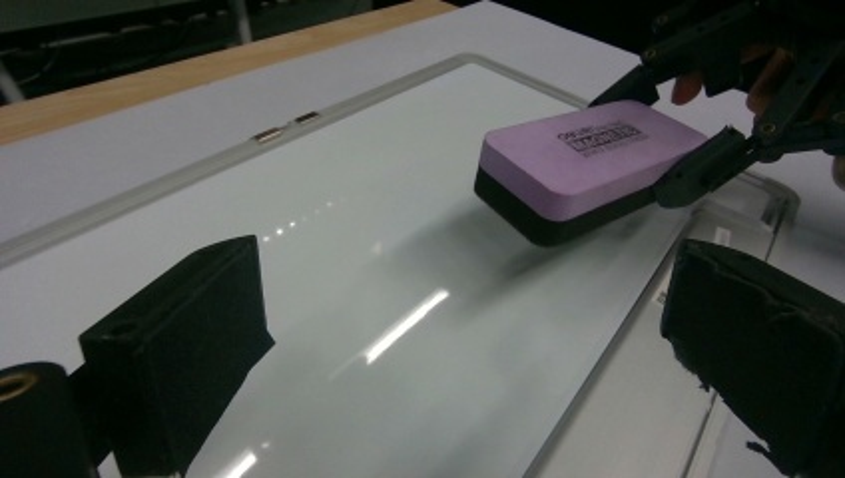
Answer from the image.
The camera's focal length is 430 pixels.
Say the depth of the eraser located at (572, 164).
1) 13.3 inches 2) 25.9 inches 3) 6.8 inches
3
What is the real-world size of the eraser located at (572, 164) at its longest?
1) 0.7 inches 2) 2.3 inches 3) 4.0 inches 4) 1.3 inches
3
